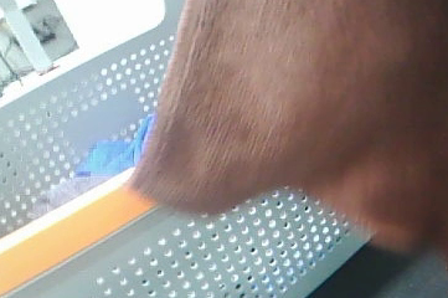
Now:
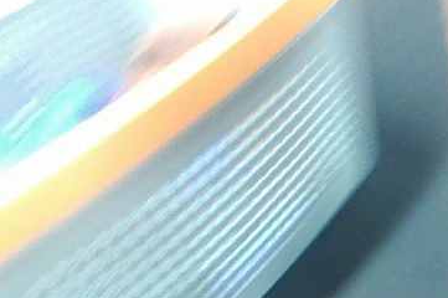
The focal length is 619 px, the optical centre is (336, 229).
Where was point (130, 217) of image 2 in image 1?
[145, 252]
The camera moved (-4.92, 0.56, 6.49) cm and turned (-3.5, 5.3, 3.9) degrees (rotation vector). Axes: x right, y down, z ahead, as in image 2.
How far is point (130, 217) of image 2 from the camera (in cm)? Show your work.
Same point in image 1: (145, 252)
Lens distortion: small
With the camera's turn undone = (145, 252) rotated by (3.5, -5.3, -3.9) degrees = (81, 230)
Shift in x = 81 - 130 = -49 px
Pixels from centre = 81 - 336 = -255 px
Depth = (focal length · move right - pixels from centre · move ahead) / shift = (619 · (-4.92) - (-255) · 6.49) / (-49) = (-3045.48 - (-1654.95)) / (-49) = -1390.53 / (-49) = 28.4 cm
